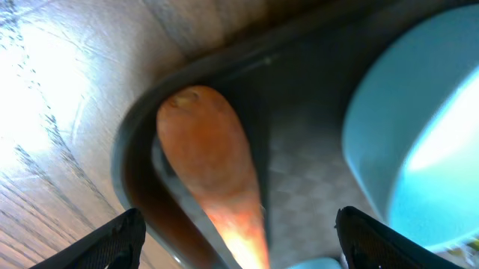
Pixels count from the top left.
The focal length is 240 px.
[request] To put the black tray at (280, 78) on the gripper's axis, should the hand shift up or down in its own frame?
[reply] Up
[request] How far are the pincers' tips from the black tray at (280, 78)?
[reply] 6.1 cm
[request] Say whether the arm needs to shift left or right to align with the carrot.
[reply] Left
